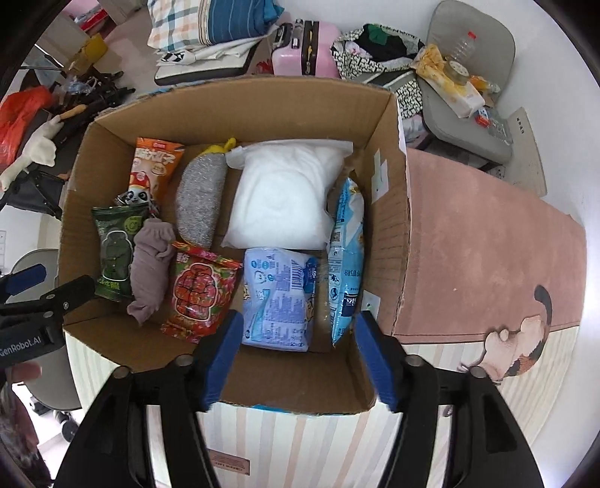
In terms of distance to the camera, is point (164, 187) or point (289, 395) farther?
point (164, 187)

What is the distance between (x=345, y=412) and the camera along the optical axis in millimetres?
131

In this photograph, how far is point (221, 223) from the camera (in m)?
0.25

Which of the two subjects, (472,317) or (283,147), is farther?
(472,317)

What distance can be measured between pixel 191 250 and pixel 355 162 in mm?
203

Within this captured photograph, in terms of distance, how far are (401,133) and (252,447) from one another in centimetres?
40.6

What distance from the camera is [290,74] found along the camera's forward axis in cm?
60.1

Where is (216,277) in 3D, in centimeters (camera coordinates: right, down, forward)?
(-8.0, 2.3, 21.9)

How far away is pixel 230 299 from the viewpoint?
23.4 cm

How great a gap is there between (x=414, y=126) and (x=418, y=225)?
2.015 ft

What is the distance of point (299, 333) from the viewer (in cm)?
20.0

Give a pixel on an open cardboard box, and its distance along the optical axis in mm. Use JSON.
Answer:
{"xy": [390, 233], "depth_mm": 166}

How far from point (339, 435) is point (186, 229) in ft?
1.05

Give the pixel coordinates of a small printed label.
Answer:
[229, 464]

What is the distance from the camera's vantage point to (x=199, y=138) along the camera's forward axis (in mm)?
240

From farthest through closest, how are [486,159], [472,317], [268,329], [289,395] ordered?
[486,159], [472,317], [268,329], [289,395]

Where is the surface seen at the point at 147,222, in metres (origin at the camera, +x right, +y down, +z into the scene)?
(-0.162, -0.034, 0.210)

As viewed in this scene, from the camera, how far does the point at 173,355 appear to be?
0.18 meters

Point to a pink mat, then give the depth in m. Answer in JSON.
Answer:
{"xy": [488, 255], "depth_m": 0.241}

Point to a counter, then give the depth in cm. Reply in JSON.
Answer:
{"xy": [300, 436], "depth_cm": 23.9}

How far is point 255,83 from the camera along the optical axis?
0.15m
